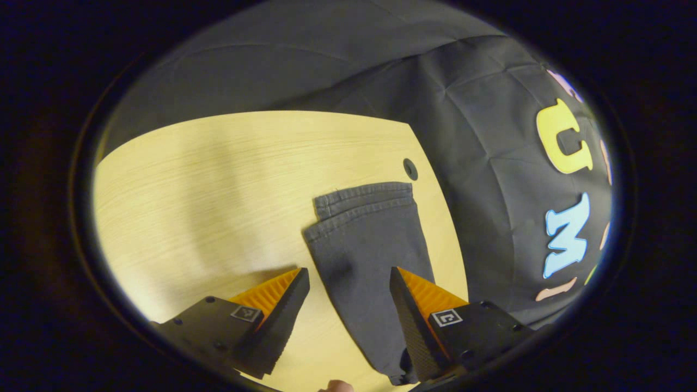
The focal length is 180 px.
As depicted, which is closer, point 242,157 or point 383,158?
point 242,157

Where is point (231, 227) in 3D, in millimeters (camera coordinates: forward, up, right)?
(143, -34, -118)

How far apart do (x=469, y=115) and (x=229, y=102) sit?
3.523ft

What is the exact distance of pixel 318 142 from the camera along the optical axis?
0.255 meters

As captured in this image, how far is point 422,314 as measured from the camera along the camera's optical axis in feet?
0.223

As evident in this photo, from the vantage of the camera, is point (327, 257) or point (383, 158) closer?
point (327, 257)

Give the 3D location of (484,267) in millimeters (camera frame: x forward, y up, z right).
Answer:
(555, -369, 634)

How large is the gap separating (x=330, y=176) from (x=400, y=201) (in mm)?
154

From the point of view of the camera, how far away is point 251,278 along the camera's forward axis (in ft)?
0.440

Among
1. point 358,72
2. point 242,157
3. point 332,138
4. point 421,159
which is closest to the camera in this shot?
point 242,157

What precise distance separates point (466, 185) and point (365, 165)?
56.0 cm

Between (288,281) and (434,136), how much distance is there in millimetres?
823

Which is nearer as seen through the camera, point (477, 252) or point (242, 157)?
point (242, 157)

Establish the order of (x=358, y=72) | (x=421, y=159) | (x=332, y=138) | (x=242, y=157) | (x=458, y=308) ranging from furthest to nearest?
(x=358, y=72) > (x=421, y=159) > (x=332, y=138) > (x=242, y=157) > (x=458, y=308)

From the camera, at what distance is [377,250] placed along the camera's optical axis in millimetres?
244

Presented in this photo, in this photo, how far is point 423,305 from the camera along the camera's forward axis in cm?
7.7

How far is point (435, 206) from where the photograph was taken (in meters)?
0.460

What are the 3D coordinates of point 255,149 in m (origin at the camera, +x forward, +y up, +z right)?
(0.186, 0.068, -0.116)

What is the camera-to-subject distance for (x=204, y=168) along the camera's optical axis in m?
0.137

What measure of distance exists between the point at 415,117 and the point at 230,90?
0.881 m

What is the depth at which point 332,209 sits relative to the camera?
0.227 meters

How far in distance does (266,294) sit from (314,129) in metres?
0.261

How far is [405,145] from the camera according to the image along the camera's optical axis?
0.464m
